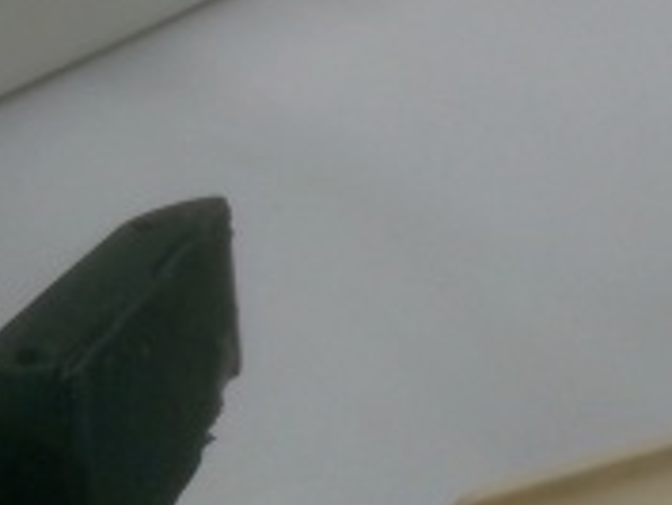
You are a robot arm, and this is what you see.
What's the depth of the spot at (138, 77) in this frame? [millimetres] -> Approximately 351 millimetres.
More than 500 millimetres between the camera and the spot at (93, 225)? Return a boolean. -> false
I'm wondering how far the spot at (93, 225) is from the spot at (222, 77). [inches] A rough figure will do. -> About 3 inches apart.
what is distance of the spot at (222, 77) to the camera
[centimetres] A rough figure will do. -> It's 34 centimetres away.
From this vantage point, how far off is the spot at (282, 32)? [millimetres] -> 358 millimetres.
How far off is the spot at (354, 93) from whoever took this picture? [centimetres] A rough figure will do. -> Estimated at 32 centimetres.
